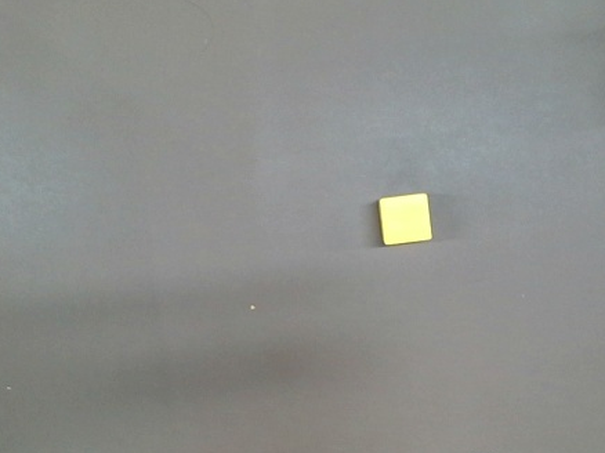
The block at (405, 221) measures 5 cm across.
